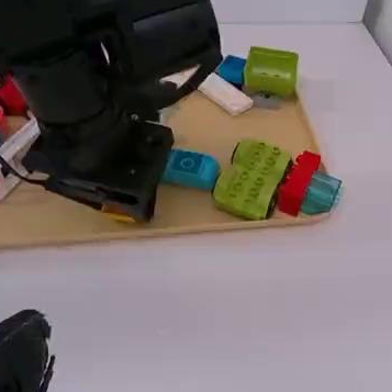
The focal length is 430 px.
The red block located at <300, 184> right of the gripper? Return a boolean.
True
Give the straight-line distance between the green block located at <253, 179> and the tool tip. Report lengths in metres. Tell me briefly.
It measures 0.34 m.
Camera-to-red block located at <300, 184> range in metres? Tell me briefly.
Somewhere near 0.42 m.
